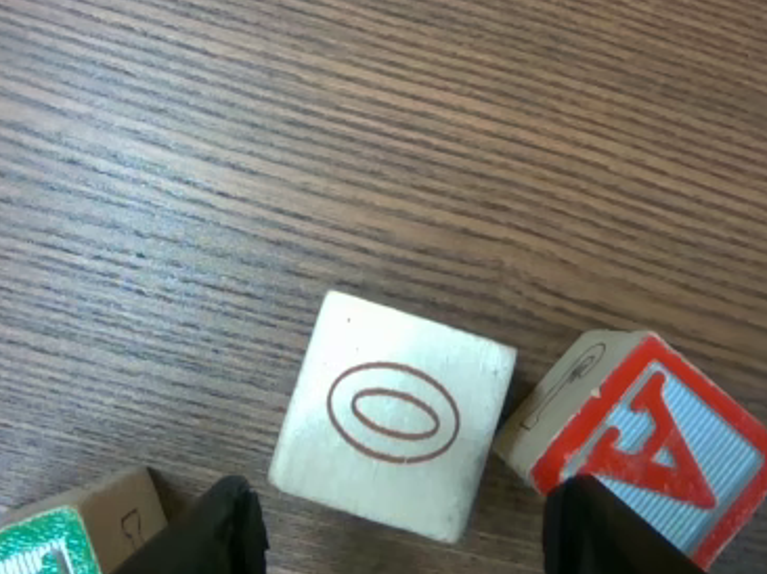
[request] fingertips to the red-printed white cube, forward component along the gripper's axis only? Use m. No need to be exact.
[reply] 0.01
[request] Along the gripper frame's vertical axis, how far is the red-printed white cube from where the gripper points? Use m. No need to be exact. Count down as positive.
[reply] -0.01
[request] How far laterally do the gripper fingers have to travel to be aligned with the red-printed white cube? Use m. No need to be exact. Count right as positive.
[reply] +0.03
